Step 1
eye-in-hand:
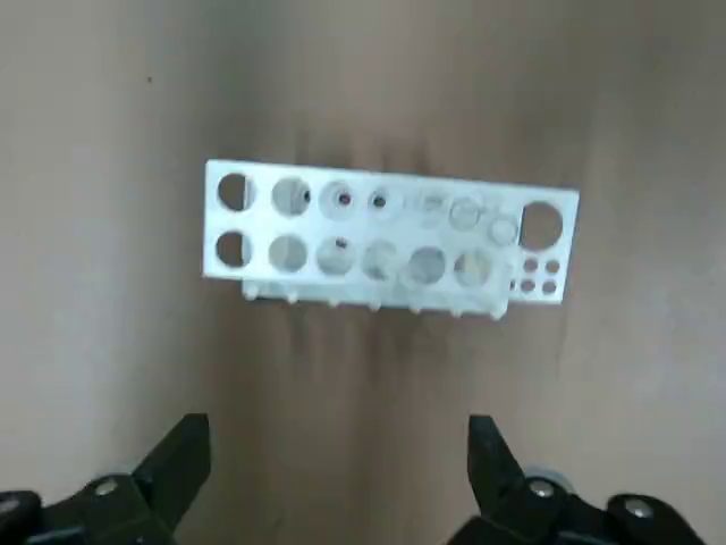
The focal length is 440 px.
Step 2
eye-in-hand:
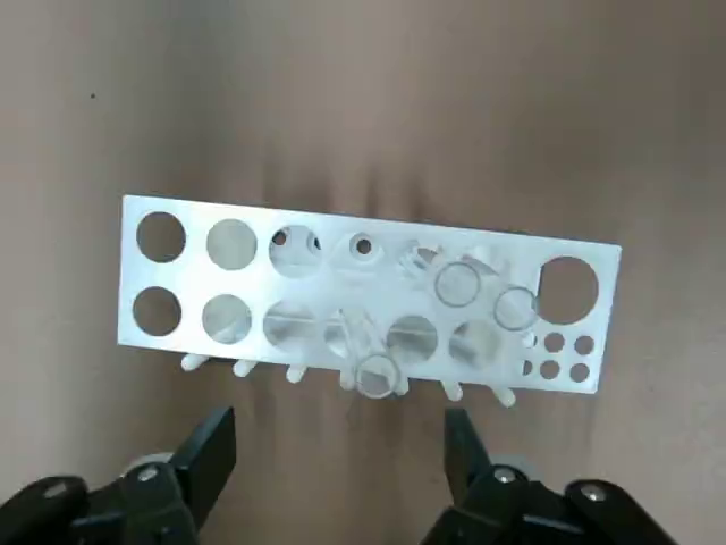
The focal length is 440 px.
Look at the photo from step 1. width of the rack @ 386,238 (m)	0.08
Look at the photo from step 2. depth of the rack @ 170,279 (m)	0.20
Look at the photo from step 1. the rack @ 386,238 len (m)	0.22
